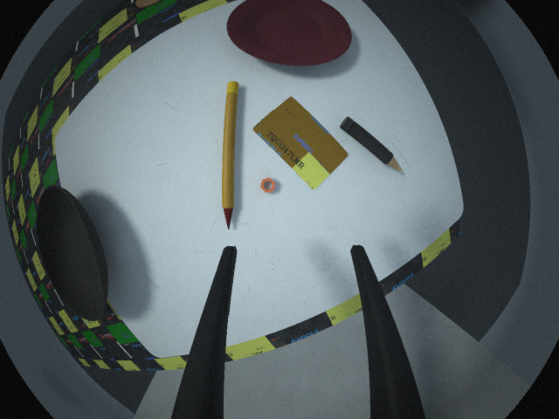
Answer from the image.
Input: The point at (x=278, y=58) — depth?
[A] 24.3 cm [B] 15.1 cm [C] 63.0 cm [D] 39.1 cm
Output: B
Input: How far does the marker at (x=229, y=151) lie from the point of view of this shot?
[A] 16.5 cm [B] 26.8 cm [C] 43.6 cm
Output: A
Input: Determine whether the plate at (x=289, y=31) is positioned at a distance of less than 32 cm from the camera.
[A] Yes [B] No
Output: A
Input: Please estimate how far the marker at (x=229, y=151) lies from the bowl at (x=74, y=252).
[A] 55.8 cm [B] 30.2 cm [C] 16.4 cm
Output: B
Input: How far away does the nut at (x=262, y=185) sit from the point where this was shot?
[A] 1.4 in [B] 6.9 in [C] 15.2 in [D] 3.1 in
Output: B
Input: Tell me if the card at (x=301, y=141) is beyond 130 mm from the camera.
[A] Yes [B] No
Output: A
